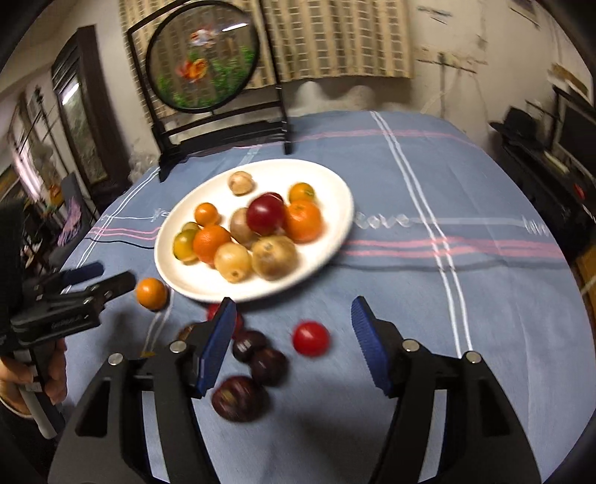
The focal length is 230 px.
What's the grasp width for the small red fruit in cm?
3.0 centimeters
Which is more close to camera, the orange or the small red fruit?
the small red fruit
